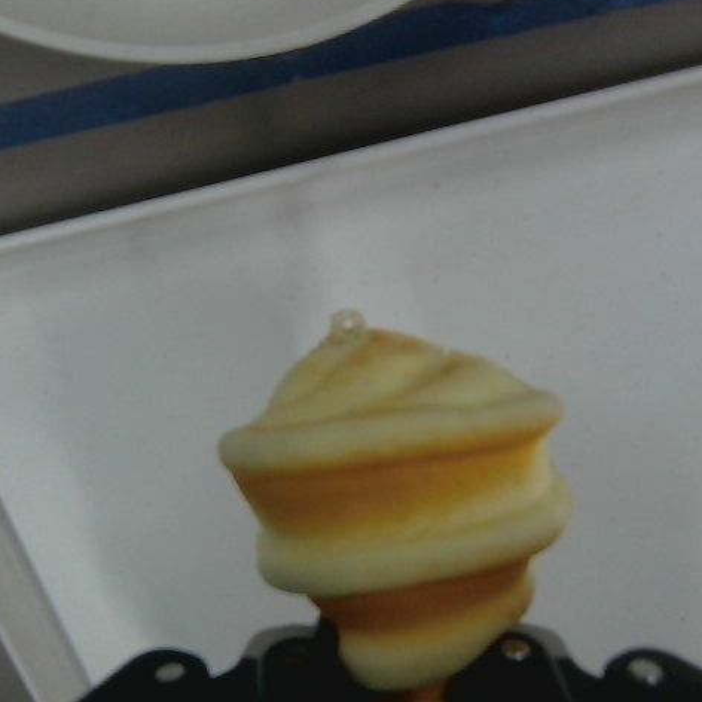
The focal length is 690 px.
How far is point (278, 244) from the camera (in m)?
0.176
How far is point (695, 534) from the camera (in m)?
0.214
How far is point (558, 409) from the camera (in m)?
0.182
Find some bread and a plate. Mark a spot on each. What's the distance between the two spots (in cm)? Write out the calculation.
Bread: pixel (399, 481), depth: about 10.3 cm
Plate: pixel (145, 26), depth: about 14.1 cm
Gap across the image: about 9.9 cm
Depth gap = 14.1 - 10.3 = 3.8 cm
Straight-line distance = sqrt(gap across the image^2 + depth gap^2) = sqrt(9.9^2 + 3.8^2) = 10.6 cm
